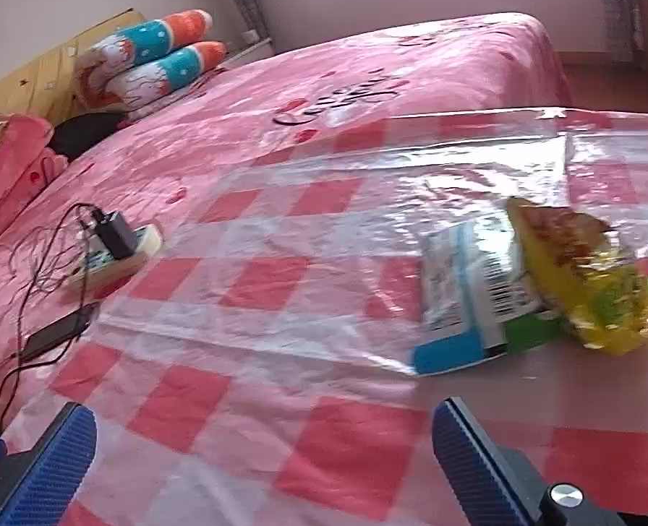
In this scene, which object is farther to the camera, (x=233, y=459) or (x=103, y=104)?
(x=103, y=104)

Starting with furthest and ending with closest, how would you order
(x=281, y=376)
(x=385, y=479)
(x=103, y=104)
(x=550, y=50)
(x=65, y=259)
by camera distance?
(x=103, y=104)
(x=550, y=50)
(x=65, y=259)
(x=281, y=376)
(x=385, y=479)

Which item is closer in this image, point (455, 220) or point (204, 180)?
point (455, 220)

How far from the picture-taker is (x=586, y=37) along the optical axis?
6.155 ft

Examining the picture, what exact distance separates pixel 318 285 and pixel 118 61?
193.5cm

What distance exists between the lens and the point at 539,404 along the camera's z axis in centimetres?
17.1

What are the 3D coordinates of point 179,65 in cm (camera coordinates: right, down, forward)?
(-67.6, -97.6, 194.1)

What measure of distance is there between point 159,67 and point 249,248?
6.247ft

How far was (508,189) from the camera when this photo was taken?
0.30 metres

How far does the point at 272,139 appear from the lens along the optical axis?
0.86 m

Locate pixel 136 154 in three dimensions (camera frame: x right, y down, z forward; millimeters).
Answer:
(-572, -345, 1265)

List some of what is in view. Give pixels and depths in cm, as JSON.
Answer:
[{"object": "yellow wrapper", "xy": [589, 279], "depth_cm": 17.5}, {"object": "blue wrapper", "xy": [477, 297], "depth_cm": 19.0}]

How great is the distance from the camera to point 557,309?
18.4 cm

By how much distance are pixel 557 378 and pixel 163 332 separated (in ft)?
0.85

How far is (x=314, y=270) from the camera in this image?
0.31 meters

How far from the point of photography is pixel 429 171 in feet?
1.18

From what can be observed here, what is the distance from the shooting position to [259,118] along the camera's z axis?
3.329 ft

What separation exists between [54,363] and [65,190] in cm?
107.8
